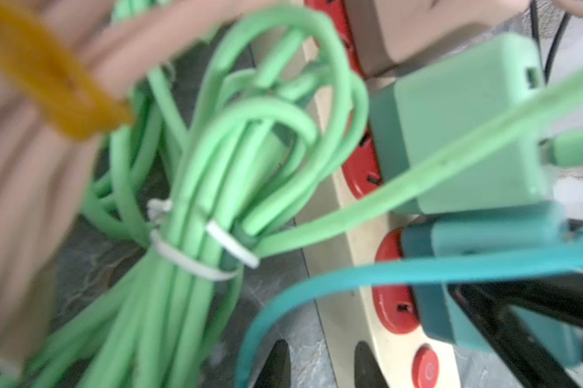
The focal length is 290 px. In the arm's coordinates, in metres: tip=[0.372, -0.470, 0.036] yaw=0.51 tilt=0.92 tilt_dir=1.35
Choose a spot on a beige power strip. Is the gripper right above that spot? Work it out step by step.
Beige power strip: at (349, 319)
Going straight down, the gripper lands at: (293, 345)
Gap right in the picture ≈ 0.013 m
Gap up in the picture ≈ 0.010 m
Picture right, in the arm's axes = (cos(yaw), sin(yaw)) = (cos(0.51), sin(0.51)) = (0.873, 0.488)
Picture up, in the arm's axes = (-sin(yaw), cos(yaw)) = (-0.488, 0.873)
Move = gap right · picture right + gap up · picture up = 0.013 · (0.873, 0.488) + 0.010 · (-0.488, 0.873) = (0.006, 0.015) m
Target = tip + move = (0.372, -0.470) + (0.006, 0.015) = (0.378, -0.455) m
Distance to move = √(0.006² + 0.015²) = 0.016 m
Lined up (within 0.02 m)? 0.016 < 0.02, so yes
